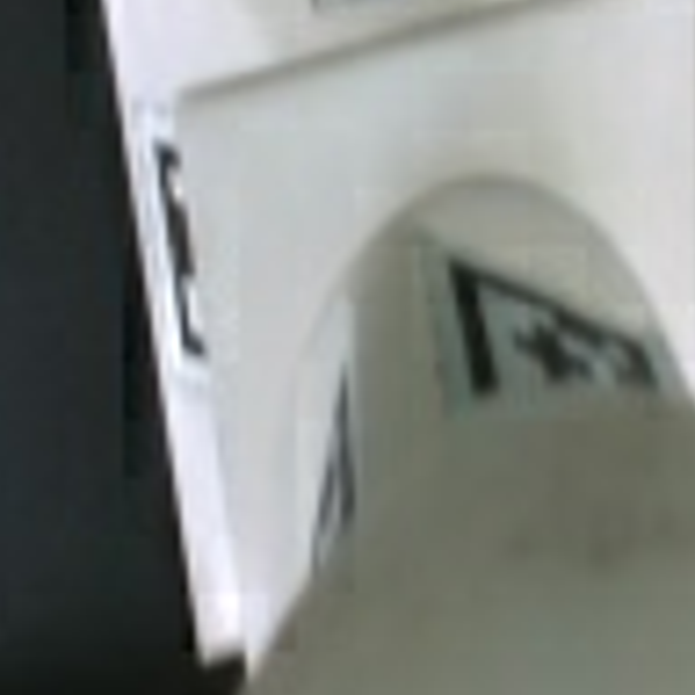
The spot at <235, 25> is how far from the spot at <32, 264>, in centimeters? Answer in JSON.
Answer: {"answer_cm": 4.5}
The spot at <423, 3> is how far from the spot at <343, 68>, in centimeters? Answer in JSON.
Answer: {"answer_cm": 4.6}
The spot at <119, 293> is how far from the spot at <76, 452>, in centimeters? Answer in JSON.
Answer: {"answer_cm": 1.8}
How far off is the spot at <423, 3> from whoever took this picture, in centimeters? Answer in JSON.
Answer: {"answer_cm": 16.3}
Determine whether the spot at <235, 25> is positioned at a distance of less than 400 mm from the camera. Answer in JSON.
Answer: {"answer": true}
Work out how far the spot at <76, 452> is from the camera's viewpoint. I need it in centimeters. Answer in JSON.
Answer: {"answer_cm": 19.4}
